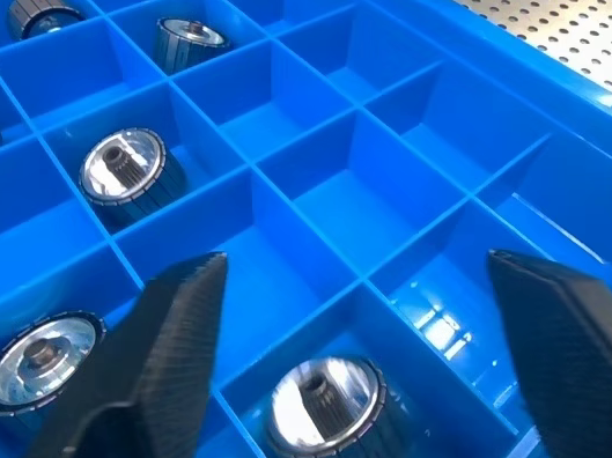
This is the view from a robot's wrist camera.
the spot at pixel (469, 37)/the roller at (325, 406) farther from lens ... spot at pixel (469, 37)
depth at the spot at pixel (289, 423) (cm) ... 12.1
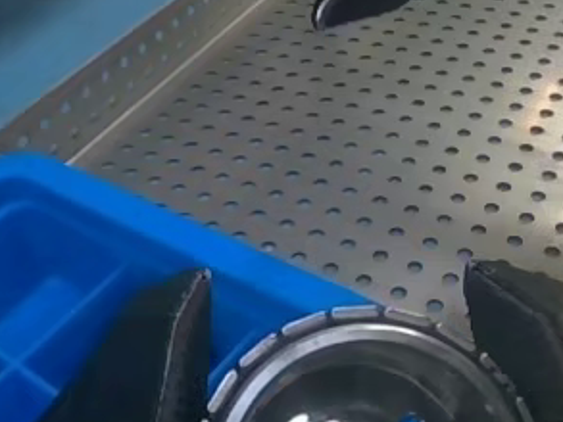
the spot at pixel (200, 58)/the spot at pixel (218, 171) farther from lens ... spot at pixel (200, 58)
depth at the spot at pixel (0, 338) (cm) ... 26.5
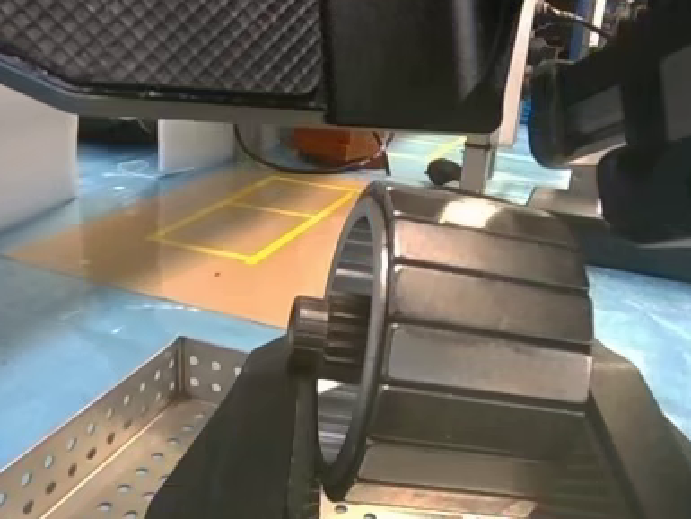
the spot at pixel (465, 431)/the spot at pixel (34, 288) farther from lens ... spot at pixel (34, 288)
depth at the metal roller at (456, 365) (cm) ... 7.0
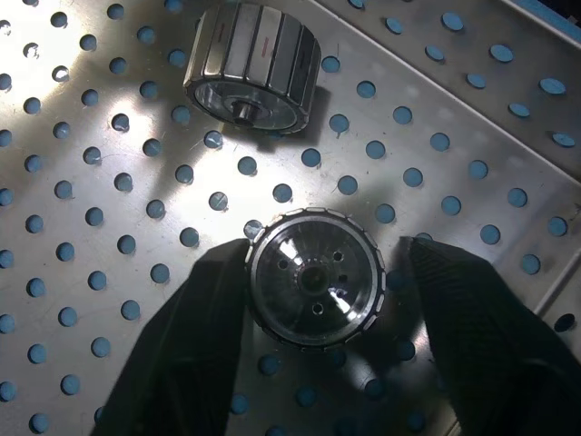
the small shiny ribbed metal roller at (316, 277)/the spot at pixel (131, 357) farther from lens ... small shiny ribbed metal roller at (316, 277)
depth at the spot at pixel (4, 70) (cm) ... 12.4
